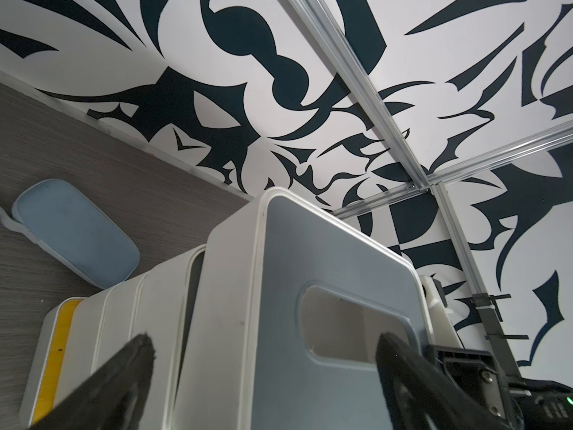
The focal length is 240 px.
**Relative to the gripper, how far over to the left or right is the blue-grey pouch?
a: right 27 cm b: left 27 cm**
b: left 27 cm

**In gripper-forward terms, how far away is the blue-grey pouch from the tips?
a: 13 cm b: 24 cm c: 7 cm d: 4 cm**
b: 24 cm

